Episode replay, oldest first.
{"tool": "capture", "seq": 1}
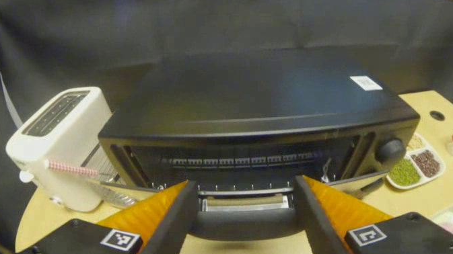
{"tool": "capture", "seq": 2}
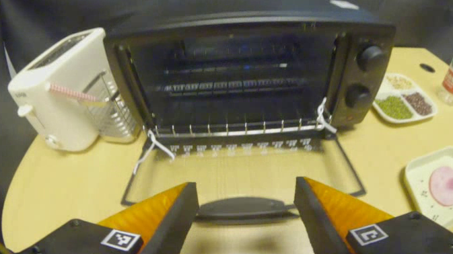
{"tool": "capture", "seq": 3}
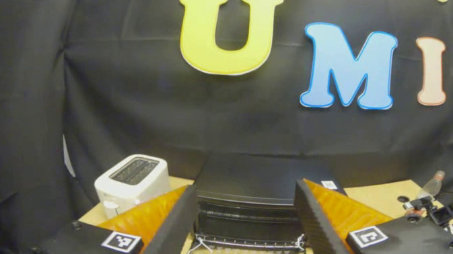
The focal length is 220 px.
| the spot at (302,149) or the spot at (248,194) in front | spot at (248,194) |
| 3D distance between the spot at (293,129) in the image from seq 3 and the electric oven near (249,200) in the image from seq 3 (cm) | 37.9 |
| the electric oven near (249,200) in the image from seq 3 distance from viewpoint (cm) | 41.9 |
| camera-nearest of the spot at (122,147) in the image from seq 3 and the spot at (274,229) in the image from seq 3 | spot at (274,229) in the image from seq 3 |
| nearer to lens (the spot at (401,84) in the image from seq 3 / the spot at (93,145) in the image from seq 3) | spot at (401,84) in the image from seq 3 |
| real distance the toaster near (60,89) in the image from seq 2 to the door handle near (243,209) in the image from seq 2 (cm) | 30.7 |
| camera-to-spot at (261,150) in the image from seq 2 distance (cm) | 30.8 |
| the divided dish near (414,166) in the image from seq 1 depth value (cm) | 28.8 |
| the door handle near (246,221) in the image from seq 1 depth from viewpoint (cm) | 15.5 |
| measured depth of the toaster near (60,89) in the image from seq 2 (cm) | 24.1 |
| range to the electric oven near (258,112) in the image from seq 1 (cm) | 20.3 |
